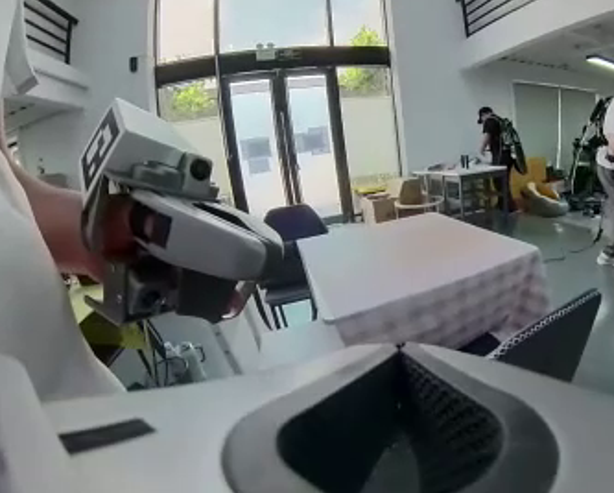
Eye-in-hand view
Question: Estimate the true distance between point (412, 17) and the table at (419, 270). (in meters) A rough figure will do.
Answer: Estimated: 4.7 metres.

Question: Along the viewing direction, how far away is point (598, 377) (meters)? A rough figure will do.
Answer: About 0.8 metres.

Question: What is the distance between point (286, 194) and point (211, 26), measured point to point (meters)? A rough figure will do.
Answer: About 2.8 metres.

